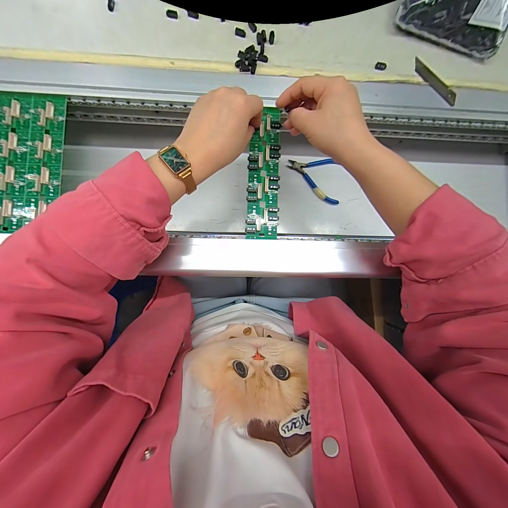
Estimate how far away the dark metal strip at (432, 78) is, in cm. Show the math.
Edges: (414, 62), (455, 101)
True size ≈ 8.0 cm
Size in the image = √((455 - 414)² + (101 - 62)²) = 57 px
Focal length ≈ 220 px
Distance from the camera = focal length × true size / size in the image = 220 × 8.0 / 57 = 30.9 cm
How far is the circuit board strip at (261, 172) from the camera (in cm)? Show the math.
Edges: (265, 107), (261, 239)
True size ≈ 18.0 cm
Size in the image = √((265 - 261)² + (239 - 107)²) = 132 px
Distance from the camera = focal length × true size / size in the image = 220 × 18.0 / 132 = 30.0 cm
